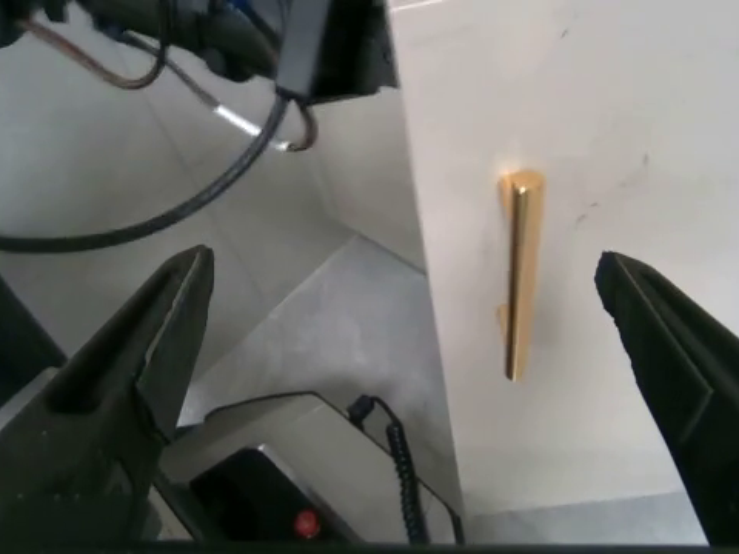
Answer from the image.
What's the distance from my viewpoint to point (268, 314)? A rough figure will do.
Depth: 108 centimetres.
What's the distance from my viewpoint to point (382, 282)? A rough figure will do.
Depth: 104 centimetres.
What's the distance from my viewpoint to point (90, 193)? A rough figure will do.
Depth: 70 centimetres.
